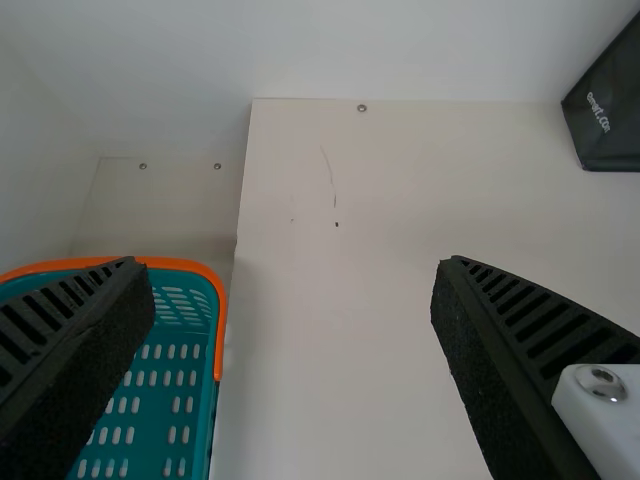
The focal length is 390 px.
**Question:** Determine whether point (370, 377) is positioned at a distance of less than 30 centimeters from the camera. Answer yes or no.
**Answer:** No.

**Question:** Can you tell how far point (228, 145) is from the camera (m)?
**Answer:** 0.700 meters.

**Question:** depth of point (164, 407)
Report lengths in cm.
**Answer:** 48.9 centimeters.

